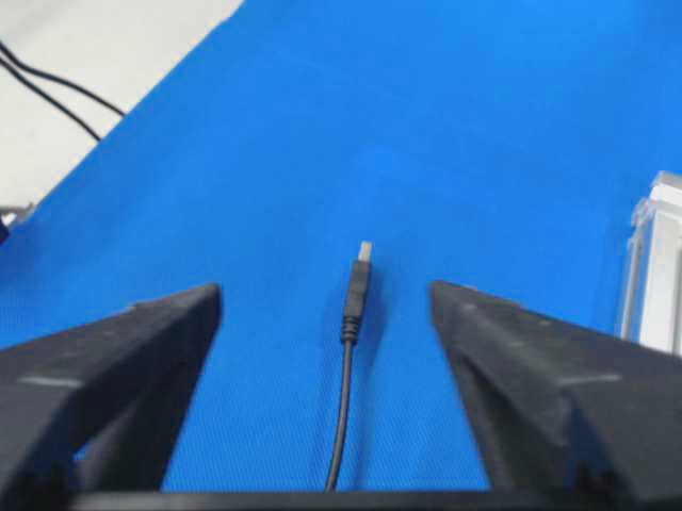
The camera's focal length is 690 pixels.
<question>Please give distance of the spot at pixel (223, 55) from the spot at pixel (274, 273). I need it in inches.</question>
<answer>6.1 inches</answer>
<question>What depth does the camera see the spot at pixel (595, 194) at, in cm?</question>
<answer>33.9 centimetres</answer>
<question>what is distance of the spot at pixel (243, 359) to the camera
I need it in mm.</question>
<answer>267 millimetres</answer>
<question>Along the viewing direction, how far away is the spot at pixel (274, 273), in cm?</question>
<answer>29.4 centimetres</answer>
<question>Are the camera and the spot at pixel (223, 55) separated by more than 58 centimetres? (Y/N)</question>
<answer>N</answer>
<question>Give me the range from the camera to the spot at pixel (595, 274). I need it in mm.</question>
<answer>306 millimetres</answer>
